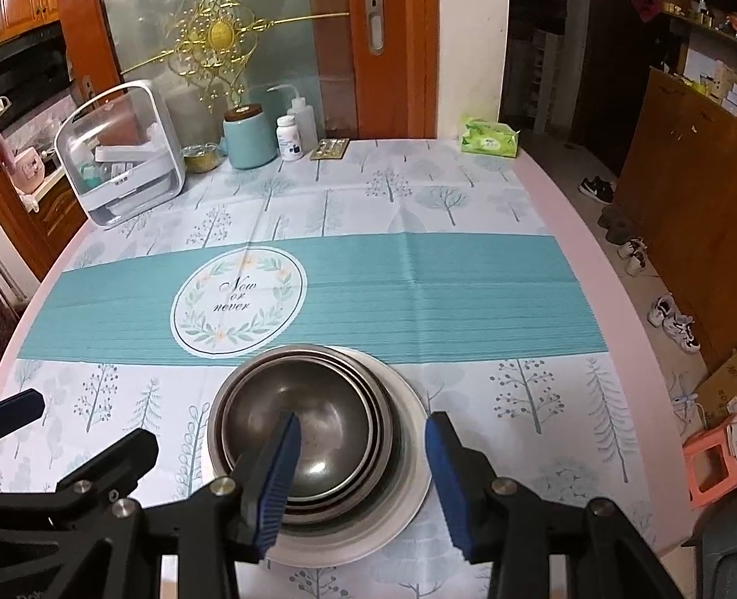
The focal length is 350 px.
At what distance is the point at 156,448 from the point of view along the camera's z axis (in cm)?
11.5

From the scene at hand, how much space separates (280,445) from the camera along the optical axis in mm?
103

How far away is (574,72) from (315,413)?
346.6 centimetres

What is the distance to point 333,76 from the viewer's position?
0.699 metres

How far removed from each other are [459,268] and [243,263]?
0.313 metres

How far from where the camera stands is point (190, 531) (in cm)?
6.0

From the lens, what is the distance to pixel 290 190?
630mm

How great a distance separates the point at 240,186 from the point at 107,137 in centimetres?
34.4

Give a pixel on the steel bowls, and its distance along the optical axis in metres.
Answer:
(316, 410), 0.254 metres

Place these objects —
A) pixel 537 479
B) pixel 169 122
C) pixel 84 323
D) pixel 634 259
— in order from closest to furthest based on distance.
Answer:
pixel 537 479 → pixel 84 323 → pixel 169 122 → pixel 634 259

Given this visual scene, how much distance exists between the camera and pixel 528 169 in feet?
2.202

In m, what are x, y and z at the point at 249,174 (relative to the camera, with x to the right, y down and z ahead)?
(-0.257, -0.277, 0.694)

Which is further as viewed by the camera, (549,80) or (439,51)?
(549,80)

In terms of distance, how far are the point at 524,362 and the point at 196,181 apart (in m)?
0.762

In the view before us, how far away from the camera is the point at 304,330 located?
1.338 ft

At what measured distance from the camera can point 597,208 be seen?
1.869 metres

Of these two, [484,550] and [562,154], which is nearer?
[484,550]

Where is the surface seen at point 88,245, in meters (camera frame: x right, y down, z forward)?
(-0.636, -0.140, 0.596)
